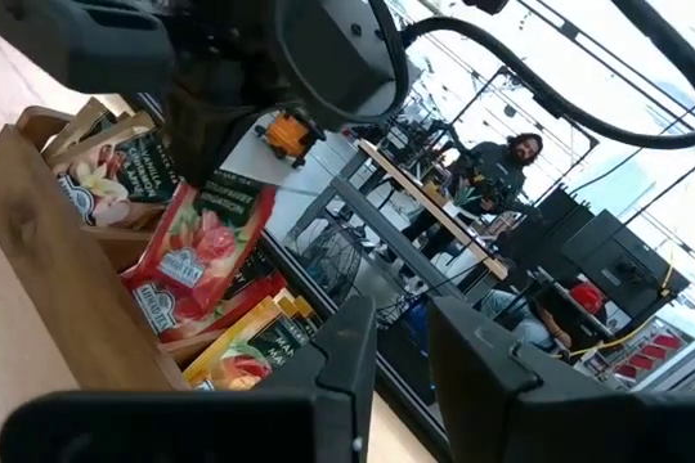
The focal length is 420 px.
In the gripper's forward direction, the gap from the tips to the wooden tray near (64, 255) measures 9 cm.
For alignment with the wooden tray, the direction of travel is left.
